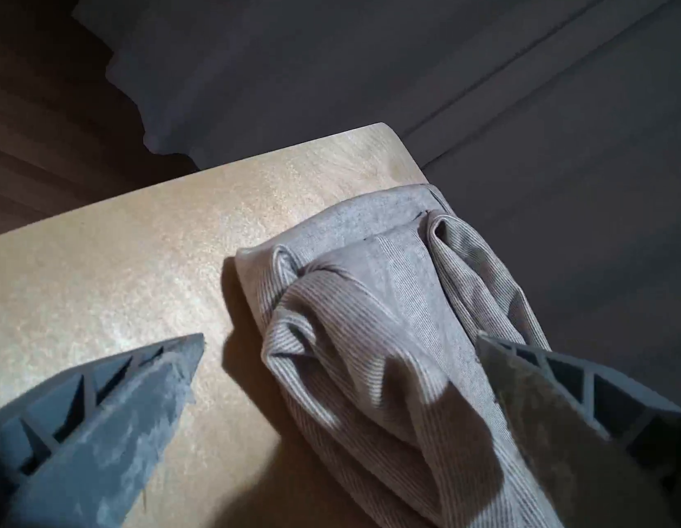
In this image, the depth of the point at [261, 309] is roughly 129mm.
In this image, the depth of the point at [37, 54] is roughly 933mm.
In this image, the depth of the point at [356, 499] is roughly 130mm.
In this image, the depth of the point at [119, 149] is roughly 1046mm.
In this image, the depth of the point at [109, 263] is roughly 115mm.
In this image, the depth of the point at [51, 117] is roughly 914mm.
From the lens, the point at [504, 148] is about 779mm away.
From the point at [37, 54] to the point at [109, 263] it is 1253mm.
